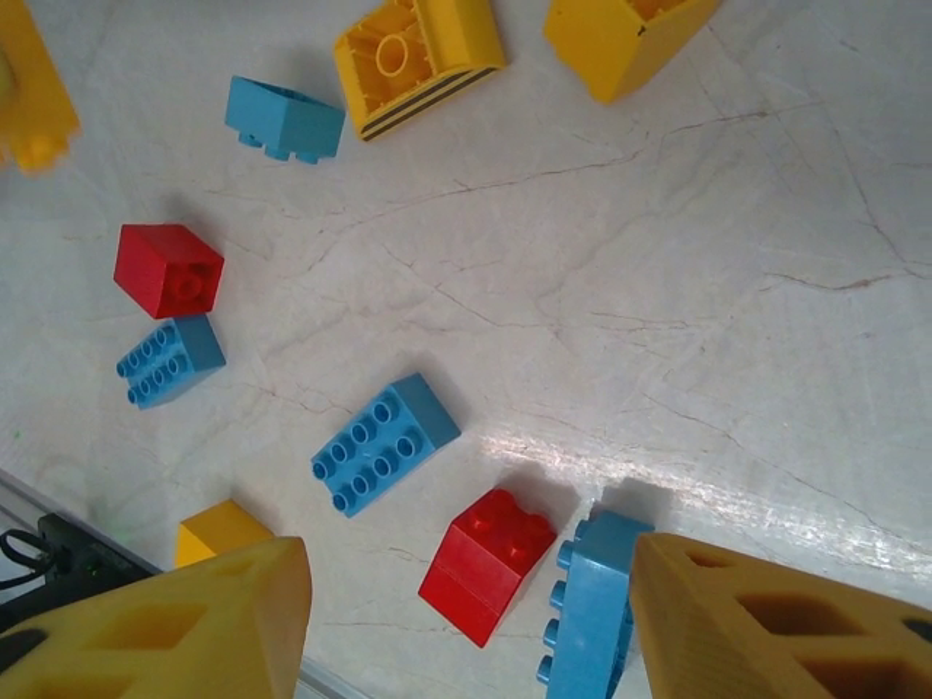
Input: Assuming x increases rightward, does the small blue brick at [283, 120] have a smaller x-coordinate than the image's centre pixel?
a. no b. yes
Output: b
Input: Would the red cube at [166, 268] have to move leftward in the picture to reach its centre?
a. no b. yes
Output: a
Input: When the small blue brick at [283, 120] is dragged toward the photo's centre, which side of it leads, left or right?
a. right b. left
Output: a
